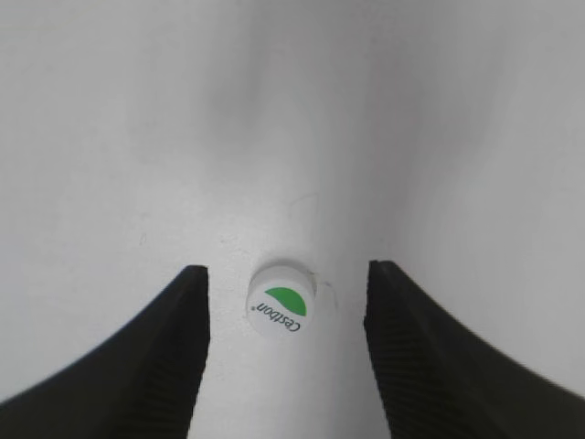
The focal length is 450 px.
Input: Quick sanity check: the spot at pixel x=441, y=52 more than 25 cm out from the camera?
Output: No.
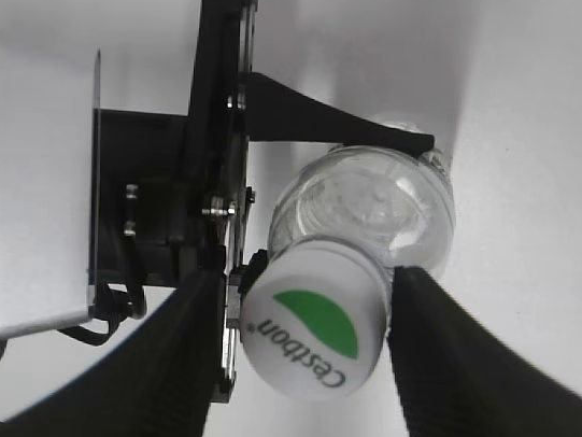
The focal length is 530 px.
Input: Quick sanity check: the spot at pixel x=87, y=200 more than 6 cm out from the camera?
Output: Yes.
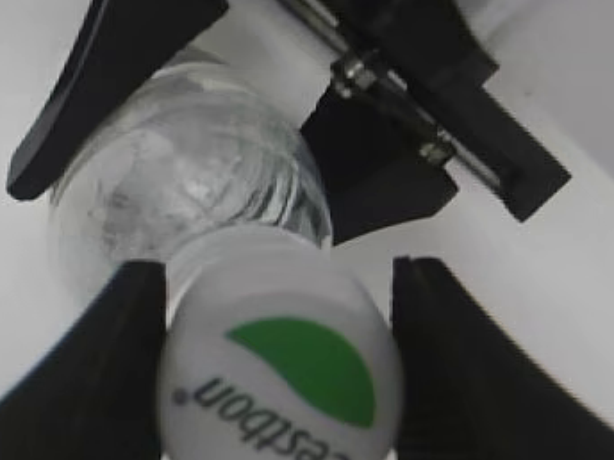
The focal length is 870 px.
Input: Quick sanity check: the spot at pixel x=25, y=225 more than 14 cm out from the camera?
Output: Yes.
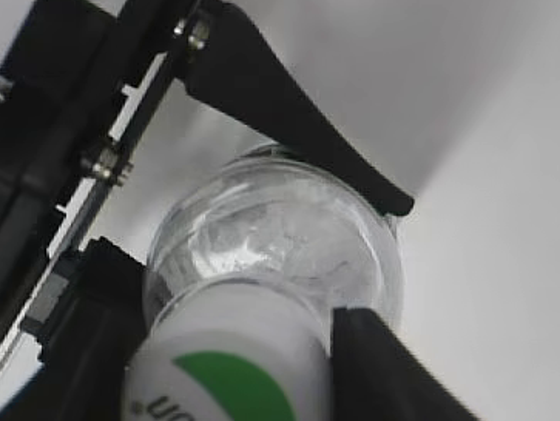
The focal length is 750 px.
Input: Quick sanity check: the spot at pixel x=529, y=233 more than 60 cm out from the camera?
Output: No.
